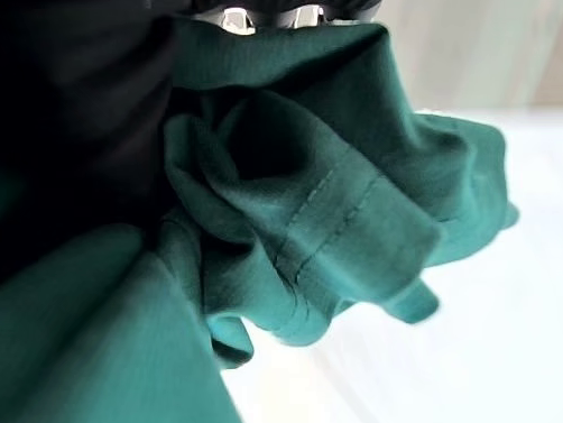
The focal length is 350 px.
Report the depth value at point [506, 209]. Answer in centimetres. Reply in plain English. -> Relative to the camera, point [506, 209] sits at a depth of 10.0 centimetres.
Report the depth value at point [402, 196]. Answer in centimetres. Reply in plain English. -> Relative to the camera, point [402, 196] sits at a depth of 7.8 centimetres.
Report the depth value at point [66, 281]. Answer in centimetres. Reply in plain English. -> Relative to the camera, point [66, 281] sits at a depth of 5.2 centimetres.
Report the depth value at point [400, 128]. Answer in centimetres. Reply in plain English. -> Relative to the camera, point [400, 128] sits at a depth of 8.0 centimetres.
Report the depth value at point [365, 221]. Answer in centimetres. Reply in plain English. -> Relative to the camera, point [365, 221] sits at a depth of 7.5 centimetres.
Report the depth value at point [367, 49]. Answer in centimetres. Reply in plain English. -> Relative to the camera, point [367, 49] sits at a depth of 7.9 centimetres.
